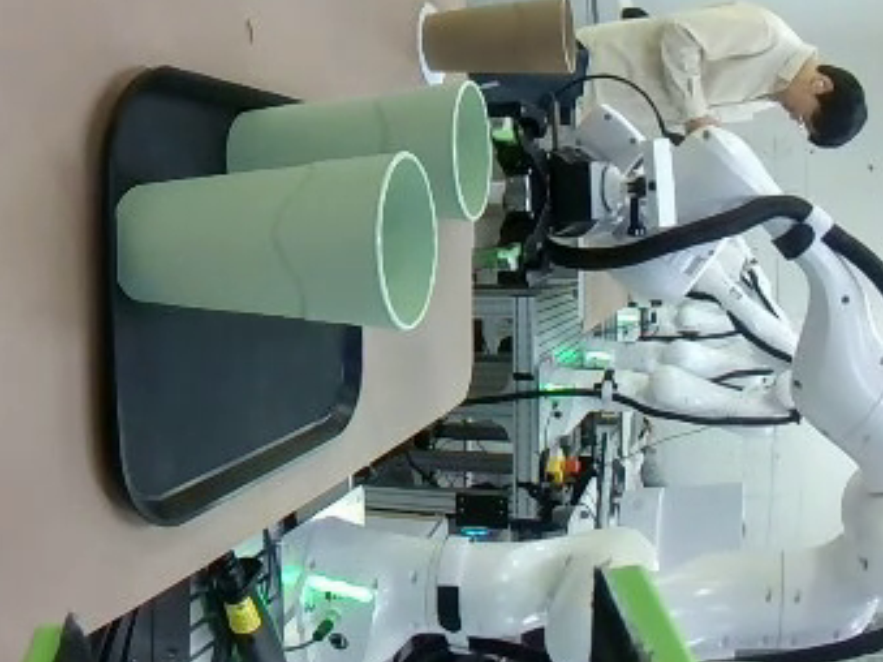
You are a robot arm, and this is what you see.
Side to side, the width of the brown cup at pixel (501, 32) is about 7.6 centimeters.
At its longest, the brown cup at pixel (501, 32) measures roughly 16.6 centimeters.
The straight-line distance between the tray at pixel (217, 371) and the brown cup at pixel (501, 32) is 53.9 centimeters.
